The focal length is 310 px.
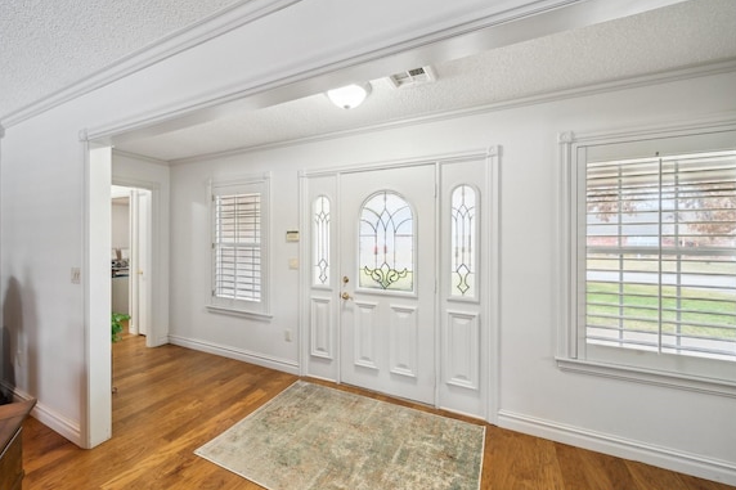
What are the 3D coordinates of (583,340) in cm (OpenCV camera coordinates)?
(143, 63, 204)

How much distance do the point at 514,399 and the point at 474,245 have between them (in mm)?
1157

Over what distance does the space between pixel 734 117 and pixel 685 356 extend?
1397 millimetres

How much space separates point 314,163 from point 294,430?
2266 mm

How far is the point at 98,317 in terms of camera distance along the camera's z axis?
2.07 m

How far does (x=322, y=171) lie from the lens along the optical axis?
115 inches

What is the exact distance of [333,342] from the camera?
9.66ft

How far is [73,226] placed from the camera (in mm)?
2061

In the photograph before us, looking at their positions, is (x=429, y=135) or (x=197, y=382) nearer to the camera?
(x=429, y=135)

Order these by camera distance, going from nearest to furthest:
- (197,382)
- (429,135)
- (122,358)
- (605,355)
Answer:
(605,355) < (429,135) < (197,382) < (122,358)

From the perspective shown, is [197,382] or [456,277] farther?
[197,382]

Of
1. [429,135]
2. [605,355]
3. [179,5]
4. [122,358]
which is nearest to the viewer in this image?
[179,5]

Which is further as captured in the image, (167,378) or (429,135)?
(167,378)

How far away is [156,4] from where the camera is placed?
4.28ft

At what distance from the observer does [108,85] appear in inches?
72.7

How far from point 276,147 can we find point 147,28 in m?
1.76

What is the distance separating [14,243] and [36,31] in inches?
76.1

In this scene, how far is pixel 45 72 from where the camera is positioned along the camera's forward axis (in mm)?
1845

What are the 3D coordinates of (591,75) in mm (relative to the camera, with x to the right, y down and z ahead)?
(1381, -1054, 1868)

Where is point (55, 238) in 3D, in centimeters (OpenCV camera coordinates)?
(-221, -5, 218)

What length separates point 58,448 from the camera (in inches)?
80.7

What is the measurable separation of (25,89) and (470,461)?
12.5 ft

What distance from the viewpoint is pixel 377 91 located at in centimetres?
211
